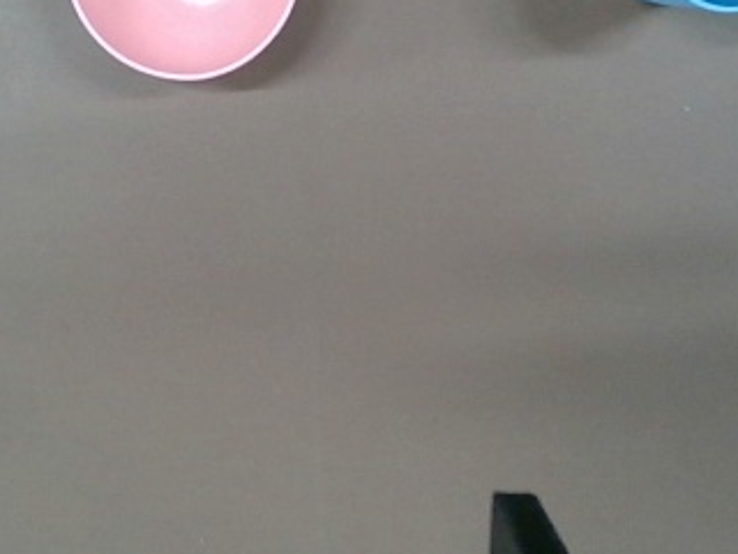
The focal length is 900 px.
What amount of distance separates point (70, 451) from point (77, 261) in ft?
0.425

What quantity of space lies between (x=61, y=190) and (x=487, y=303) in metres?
0.285

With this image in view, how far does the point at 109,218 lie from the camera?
567 millimetres

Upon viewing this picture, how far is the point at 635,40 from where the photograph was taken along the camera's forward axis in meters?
0.559

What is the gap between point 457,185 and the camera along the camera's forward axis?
57.3 cm

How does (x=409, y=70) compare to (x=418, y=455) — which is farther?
(x=418, y=455)

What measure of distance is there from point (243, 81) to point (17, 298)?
207mm

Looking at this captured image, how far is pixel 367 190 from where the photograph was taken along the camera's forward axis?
0.571 meters

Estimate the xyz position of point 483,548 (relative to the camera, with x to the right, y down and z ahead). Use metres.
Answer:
(0.075, 0.179, 0.625)

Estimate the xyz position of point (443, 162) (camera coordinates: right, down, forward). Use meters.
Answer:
(0.047, -0.073, 0.569)

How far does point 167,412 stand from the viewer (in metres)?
0.596

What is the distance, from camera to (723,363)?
60.5 cm

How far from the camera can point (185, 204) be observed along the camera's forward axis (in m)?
0.567

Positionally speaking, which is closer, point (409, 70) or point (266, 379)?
point (409, 70)

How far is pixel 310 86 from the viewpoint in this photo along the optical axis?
55.5 centimetres

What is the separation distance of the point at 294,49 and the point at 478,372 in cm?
24.1

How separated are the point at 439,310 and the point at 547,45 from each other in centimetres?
18.2

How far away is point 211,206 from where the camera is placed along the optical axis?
1.864 feet

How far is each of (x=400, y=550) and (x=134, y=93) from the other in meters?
0.350

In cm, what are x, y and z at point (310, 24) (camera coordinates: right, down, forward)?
(-3.7, -15.9, 54.7)

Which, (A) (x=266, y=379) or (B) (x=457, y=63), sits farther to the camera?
(A) (x=266, y=379)
